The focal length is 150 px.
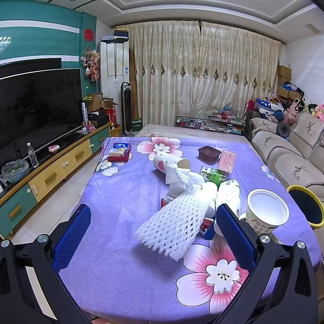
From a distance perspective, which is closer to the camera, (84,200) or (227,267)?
(227,267)

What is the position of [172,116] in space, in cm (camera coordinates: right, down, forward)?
(22.1, -91.6, 299.3)

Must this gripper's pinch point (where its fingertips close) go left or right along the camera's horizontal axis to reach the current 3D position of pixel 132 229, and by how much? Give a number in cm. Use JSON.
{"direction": "left", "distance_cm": 4.9}

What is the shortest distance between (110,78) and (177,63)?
1.283 m

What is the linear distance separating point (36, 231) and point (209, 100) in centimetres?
332.9

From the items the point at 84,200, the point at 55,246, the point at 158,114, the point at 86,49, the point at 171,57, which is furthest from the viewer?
the point at 158,114

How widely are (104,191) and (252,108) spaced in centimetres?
280.2

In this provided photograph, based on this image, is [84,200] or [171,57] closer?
[84,200]

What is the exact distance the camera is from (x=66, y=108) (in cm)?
158.6

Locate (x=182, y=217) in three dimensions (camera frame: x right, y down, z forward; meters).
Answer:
(0.037, 0.096, 0.249)

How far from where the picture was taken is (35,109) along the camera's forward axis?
112.5cm

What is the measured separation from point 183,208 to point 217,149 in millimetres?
414

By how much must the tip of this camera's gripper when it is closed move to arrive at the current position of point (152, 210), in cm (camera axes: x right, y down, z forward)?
(-1.0, 7.3, 20.2)

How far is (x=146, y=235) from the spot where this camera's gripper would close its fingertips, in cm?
14.0

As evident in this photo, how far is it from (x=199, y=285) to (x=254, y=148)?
2.223 metres

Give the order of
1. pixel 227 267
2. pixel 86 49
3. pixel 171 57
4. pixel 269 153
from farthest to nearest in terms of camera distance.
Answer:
pixel 171 57 → pixel 86 49 → pixel 269 153 → pixel 227 267

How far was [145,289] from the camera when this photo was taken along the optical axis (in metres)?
0.196

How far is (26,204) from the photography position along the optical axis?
1010 mm

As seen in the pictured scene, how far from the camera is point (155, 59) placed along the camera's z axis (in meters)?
2.474

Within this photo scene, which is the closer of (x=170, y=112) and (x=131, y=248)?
(x=131, y=248)

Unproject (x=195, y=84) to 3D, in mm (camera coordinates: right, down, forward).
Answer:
(669, -1491, 2648)

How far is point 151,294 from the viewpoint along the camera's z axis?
18.8 cm

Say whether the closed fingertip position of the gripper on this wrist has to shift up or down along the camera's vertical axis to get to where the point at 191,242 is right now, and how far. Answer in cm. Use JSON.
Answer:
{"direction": "down", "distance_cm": 9.6}

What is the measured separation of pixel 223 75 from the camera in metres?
2.403

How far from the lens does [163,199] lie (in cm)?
33.0

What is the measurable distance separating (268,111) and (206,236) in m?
2.501

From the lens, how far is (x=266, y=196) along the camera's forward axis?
0.823ft
